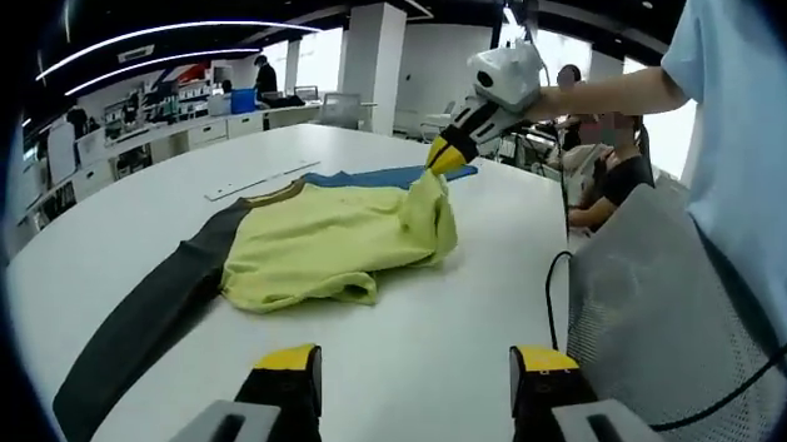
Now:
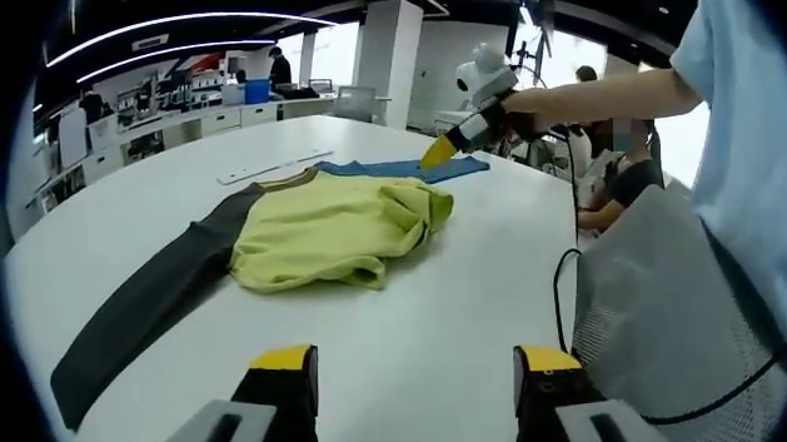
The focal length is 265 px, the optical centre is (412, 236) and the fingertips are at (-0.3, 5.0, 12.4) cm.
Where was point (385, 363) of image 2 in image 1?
[383, 379]
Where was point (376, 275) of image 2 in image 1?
[367, 290]
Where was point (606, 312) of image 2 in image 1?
[601, 309]
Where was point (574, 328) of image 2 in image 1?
[569, 331]
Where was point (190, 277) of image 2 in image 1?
[184, 298]
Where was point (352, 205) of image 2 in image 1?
[340, 219]
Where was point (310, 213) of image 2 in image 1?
[299, 228]
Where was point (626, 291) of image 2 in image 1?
[621, 285]
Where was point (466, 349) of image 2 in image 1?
[462, 361]
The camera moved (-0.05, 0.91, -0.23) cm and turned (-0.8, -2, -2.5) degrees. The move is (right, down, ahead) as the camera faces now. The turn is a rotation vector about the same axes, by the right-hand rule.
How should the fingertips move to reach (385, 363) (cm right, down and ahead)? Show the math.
Same point in image 1: (383, 379)
Lens distortion: too large to triangulate
Depth by eye ≈ 17.8 cm
Right of the camera ≈ -2.0 cm
Down from the camera ≈ 9.3 cm
From the fingertips = (right, down, depth) - fingertips = (-2.0, 9.3, 17.8) - (-0.3, 5.0, 12.4) = (-1.7, 4.3, 5.4) cm
Would the fingertips close on that exact spot? no
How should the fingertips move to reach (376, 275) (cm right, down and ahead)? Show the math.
Same point in image 1: (367, 290)
Lens distortion: small
Corrected for the turn = (367, 290) rotated by (0.8, 2, 2.5) degrees = (374, 284)
Parallax in y = 284 - 275 = 9 px, too small to triangulate
Depth by eye ≈ 25.4 cm
Right of the camera = (x - centre x) * depth / focal length = (376 - 412) * 25.4 / 265 = -3.5 cm
Down from the camera = (y - centre y) * depth / focal length = (275 - 236) * 25.4 / 265 = 3.7 cm
From the fingertips = (right, down, depth) - fingertips = (-3.5, 3.7, 25.4) - (-0.3, 5.0, 12.4) = (-3.2, -1.3, 13.0) cm
Would the fingertips close on that exact spot? no
